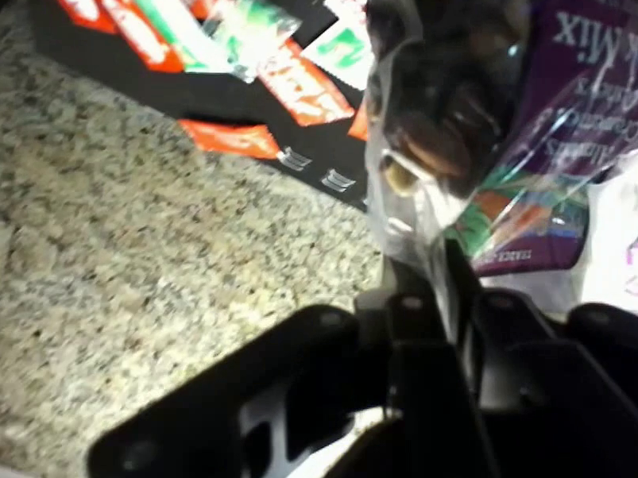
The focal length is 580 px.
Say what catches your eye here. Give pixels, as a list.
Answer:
- packet [601,73]

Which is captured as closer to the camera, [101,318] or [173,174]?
[101,318]

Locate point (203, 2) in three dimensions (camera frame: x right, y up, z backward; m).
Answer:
(-0.068, 0.139, -0.340)

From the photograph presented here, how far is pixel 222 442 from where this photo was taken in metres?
0.089

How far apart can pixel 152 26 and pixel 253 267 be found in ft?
0.825

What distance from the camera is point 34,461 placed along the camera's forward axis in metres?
0.456

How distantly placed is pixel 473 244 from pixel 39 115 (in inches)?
18.75

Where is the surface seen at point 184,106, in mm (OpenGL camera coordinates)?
(-106, 105, -459)

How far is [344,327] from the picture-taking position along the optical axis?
0.120m

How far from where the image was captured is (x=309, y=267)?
58.3 cm

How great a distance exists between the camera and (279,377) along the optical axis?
0.338ft

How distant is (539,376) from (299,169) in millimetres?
410

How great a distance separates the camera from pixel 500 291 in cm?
13.6

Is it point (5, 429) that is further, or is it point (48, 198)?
point (48, 198)

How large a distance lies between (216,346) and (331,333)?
1.415 ft

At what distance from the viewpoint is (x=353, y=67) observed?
1.147 ft

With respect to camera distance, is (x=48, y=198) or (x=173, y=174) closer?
(x=48, y=198)

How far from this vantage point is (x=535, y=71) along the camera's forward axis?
0.132 metres
